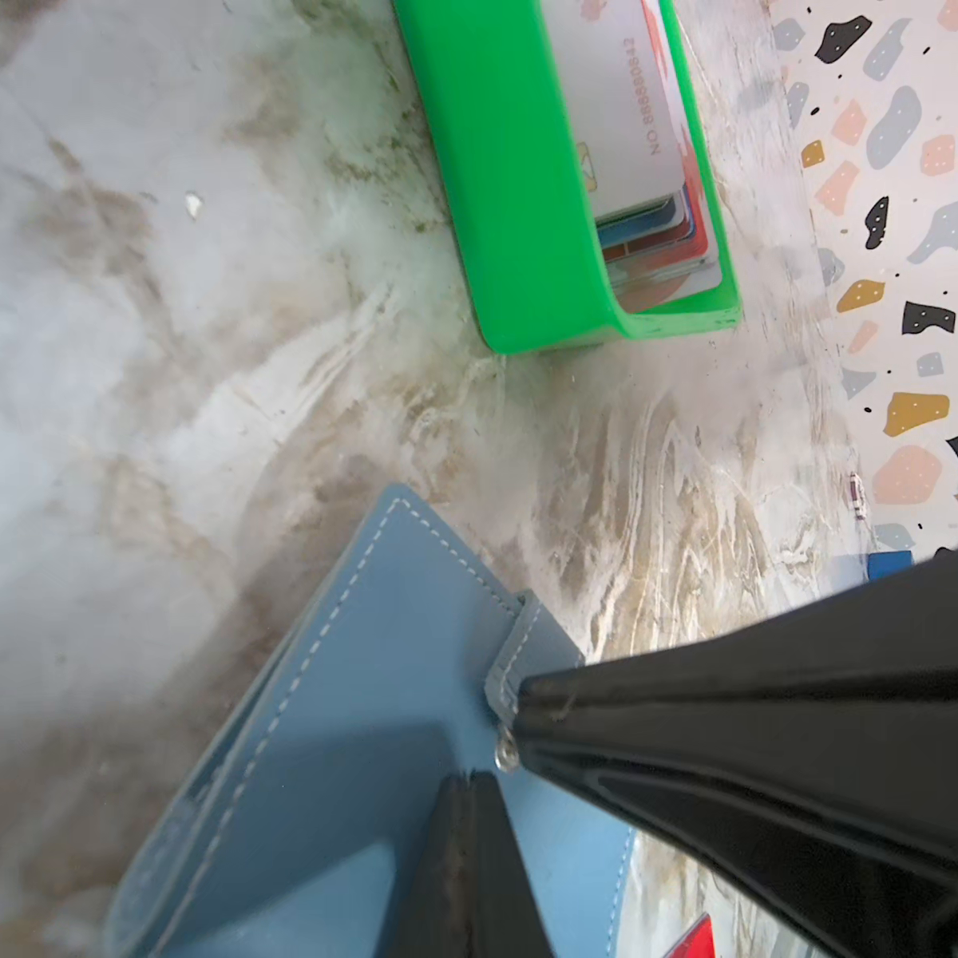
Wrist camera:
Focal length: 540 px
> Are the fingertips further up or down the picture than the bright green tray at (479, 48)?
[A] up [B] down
B
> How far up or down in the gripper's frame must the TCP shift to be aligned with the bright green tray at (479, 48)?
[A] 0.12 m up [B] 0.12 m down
A
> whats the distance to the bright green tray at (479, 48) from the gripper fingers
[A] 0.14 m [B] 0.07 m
A
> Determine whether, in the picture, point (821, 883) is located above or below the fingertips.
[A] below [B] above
A
